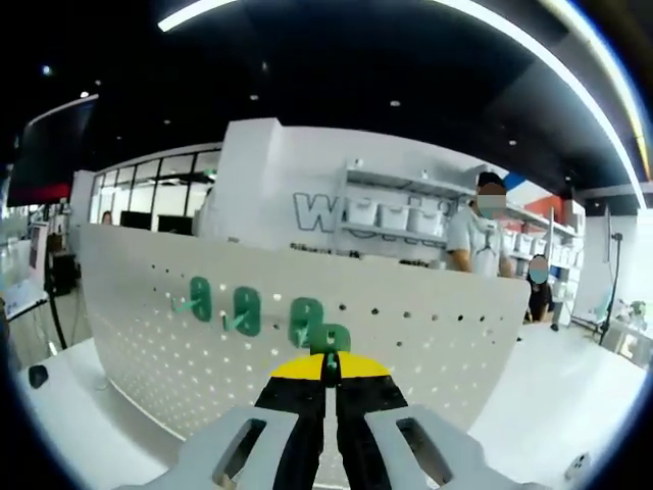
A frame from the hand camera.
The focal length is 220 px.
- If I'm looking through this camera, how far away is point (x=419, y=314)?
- 0.159 m, roughly.
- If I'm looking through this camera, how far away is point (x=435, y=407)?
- 0.164 m, roughly.
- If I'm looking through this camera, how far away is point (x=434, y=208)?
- 2.524 m, roughly.
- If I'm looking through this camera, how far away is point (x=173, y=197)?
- 3.235 m, roughly.
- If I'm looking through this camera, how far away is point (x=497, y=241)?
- 1.084 m, roughly.
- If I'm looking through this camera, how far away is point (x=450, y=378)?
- 0.161 m, roughly.
